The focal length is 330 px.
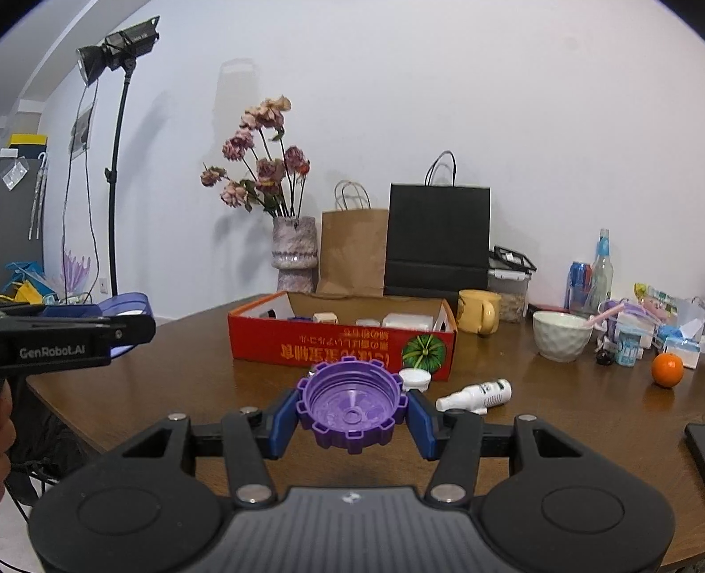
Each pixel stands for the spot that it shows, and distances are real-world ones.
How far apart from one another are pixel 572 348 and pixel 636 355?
159 mm

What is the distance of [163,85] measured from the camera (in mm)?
1149

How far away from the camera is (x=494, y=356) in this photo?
0.511 meters

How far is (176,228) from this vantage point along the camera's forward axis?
1.195m

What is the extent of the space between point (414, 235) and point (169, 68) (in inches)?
55.67

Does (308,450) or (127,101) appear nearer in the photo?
(308,450)

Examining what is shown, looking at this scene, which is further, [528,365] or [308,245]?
[308,245]

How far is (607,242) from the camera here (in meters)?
0.674

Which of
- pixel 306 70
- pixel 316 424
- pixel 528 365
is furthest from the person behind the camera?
pixel 306 70

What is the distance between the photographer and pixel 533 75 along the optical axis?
2.309 feet

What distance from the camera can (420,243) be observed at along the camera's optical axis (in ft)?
2.589

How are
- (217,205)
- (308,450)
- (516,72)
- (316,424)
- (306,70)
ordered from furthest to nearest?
(217,205) > (306,70) > (516,72) > (308,450) > (316,424)

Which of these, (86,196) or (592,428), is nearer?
(592,428)

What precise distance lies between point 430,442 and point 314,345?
1.174 ft

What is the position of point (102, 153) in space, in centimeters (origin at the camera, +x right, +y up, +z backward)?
(-139.4, 79.2, -136.0)

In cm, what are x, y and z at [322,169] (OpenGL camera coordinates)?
(-9.1, 35.6, -96.0)

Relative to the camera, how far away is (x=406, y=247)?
802mm

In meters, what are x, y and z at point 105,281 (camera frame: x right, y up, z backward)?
(-1.350, 0.062, -1.446)

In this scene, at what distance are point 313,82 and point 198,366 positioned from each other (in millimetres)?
929

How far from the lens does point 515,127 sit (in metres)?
0.755

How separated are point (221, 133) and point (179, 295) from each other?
2.176ft

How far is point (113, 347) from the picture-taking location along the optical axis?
5.21 inches

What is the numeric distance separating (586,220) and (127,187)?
183.9 cm
